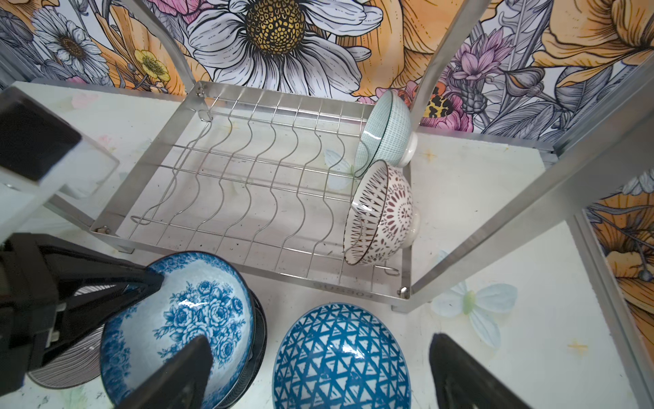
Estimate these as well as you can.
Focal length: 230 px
Which side of the image centre has room free of the rack @ (145, 177), left or right?
A) right
B) left

A

If the frame stays fixed, which way must the picture move to put the rack @ (145, 177) in the centre, right or left?
A) right
B) left

A

